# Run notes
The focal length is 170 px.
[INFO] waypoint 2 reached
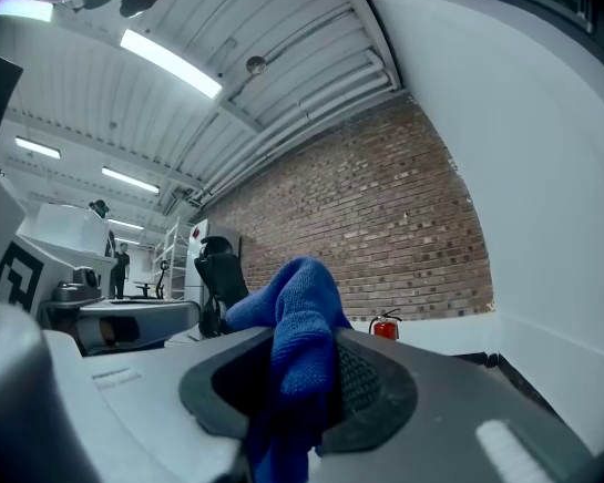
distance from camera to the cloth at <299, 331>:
8 centimetres.
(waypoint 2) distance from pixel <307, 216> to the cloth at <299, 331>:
161 centimetres.
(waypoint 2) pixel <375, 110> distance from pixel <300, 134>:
86 centimetres.
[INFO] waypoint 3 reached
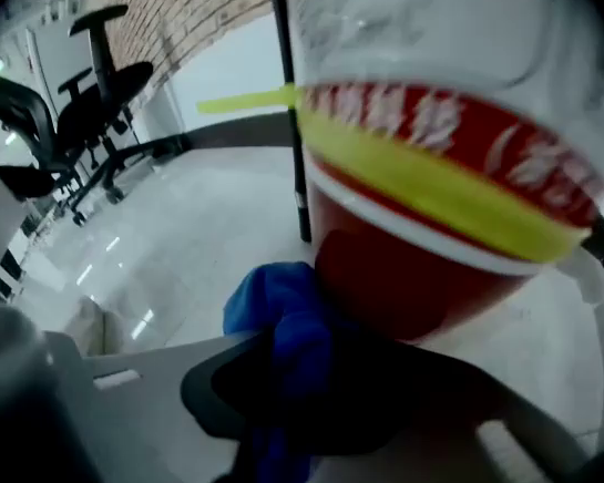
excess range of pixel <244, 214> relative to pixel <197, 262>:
5 centimetres.
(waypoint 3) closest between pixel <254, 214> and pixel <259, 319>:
Pixel <259, 319>.
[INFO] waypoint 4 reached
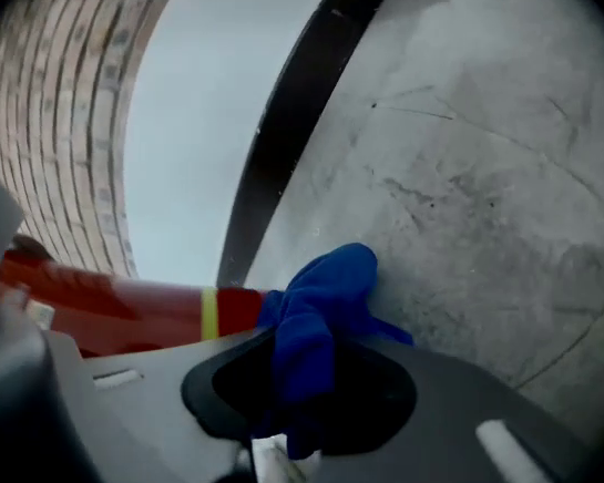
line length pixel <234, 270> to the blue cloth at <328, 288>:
41 centimetres.
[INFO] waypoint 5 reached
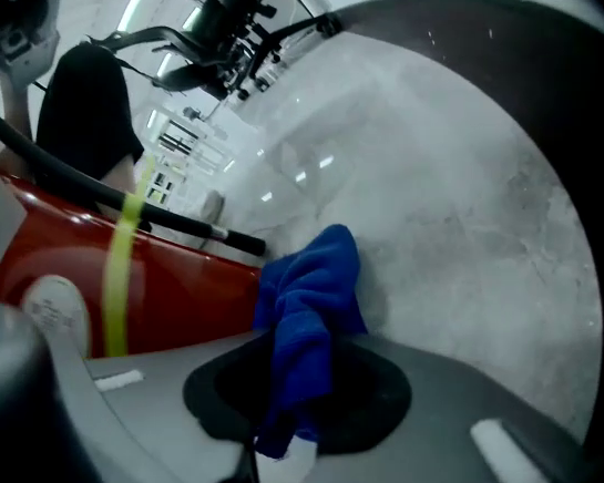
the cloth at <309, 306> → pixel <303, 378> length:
4 centimetres.
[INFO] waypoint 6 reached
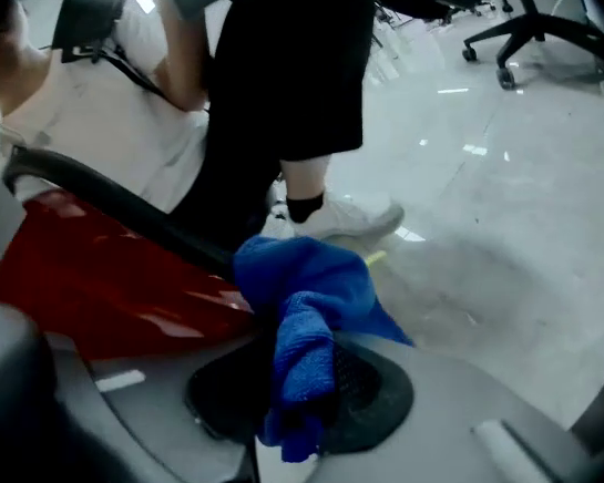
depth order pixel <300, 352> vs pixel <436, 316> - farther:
Pixel <436, 316>.
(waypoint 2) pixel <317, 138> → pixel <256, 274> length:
180 centimetres.
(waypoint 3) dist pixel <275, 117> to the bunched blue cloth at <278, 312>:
45 centimetres.
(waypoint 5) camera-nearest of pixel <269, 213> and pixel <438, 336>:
Pixel <438, 336>.
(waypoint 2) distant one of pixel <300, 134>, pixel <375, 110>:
Pixel <300, 134>.
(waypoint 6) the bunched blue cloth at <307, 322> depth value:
8 centimetres.
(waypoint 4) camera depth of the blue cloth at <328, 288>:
10 centimetres.
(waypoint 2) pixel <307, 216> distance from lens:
167 centimetres.
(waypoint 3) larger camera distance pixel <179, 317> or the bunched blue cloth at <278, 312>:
Pixel <179, 317>.
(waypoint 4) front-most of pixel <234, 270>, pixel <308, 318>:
Pixel <308, 318>.
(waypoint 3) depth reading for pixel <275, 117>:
37 centimetres.
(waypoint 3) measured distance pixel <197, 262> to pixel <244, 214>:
10 centimetres.
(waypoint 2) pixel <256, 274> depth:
199 centimetres.
